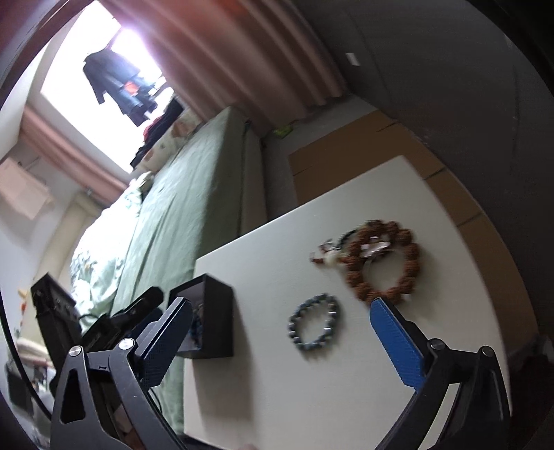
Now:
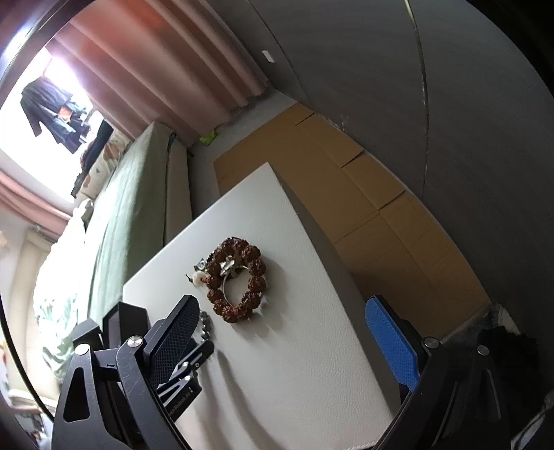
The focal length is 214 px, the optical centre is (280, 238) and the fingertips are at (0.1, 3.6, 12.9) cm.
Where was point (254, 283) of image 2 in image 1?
[412, 267]
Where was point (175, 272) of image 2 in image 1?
[279, 251]
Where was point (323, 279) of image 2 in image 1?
[471, 270]
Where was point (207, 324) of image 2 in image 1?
[337, 310]
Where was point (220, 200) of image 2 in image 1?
[342, 186]
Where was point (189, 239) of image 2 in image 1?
[303, 219]
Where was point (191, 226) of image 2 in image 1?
[304, 207]
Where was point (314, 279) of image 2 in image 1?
[463, 269]
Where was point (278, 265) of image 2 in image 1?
[428, 253]
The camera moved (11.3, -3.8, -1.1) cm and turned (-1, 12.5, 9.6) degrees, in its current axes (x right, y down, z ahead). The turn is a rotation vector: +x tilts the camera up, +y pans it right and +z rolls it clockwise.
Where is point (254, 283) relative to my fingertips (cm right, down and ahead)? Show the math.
In image 1: (412, 267)
Lens distortion: too large to triangulate
Depth by eye ≈ 20.5 cm
Right of the camera = (x - centre x) × depth / focal length = (254 - 280) × 20.5 / 214 = -2.5 cm
Down from the camera = (y - centre y) × depth / focal length = (283 - 238) × 20.5 / 214 = 4.3 cm
Offset = (right, down, depth) - fingertips = (-2.5, 4.3, 20.5) - (0.1, 3.6, 12.9) = (-2.6, 0.7, 7.6) cm
Would closing now pinch that exact spot? no
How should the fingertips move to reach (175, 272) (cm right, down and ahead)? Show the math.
In image 1: (279, 251)
Lens distortion: too large to triangulate
Depth by eye ≈ 31.1 cm
Right of the camera ≈ -16.7 cm
Down from the camera ≈ 5.4 cm
Offset = (right, down, depth) - fingertips = (-16.7, 5.4, 31.1) - (0.1, 3.6, 12.9) = (-16.8, 1.8, 18.2) cm
Would closing now pinch that exact spot? no
